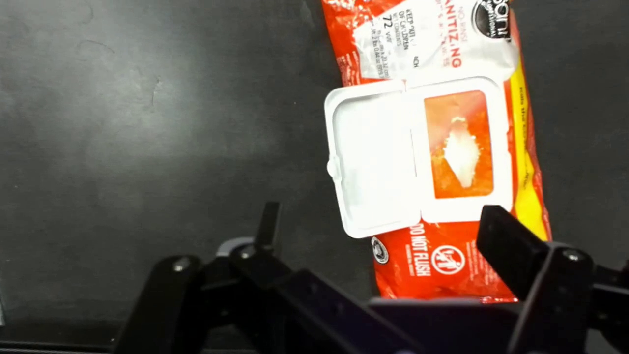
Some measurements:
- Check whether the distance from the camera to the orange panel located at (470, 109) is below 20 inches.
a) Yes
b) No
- a) Yes
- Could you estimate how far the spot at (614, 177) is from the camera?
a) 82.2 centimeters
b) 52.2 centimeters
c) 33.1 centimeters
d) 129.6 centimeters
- c) 33.1 centimeters
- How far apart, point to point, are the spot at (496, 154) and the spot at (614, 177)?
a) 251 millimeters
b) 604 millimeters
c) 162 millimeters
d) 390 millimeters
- c) 162 millimeters
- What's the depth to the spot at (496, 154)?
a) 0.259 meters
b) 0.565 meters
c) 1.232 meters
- a) 0.259 meters
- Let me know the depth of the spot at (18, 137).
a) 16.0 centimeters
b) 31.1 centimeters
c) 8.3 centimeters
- b) 31.1 centimeters
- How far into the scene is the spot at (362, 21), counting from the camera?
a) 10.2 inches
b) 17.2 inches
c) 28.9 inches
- a) 10.2 inches
